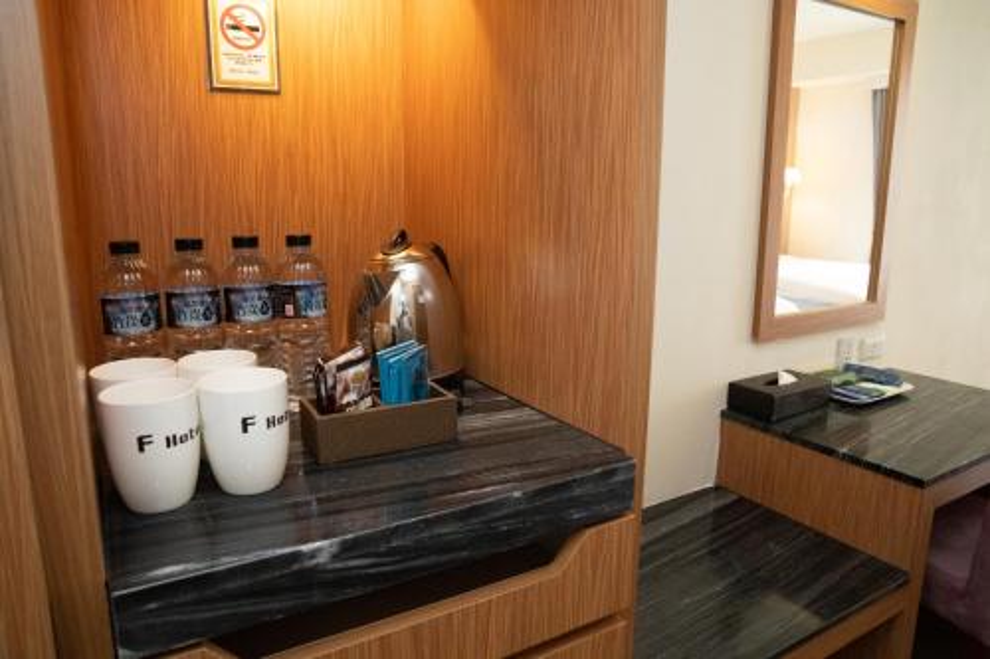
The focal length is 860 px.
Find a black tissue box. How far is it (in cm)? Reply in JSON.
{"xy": [777, 396], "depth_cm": 151.0}
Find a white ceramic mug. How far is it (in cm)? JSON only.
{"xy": [151, 442], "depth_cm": 75.8}
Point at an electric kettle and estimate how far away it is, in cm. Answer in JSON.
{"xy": [410, 303], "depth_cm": 103.4}
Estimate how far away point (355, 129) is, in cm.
117.4
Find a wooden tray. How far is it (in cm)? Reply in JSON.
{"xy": [379, 428], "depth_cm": 89.5}
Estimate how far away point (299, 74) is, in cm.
112.2
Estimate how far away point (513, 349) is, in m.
1.05
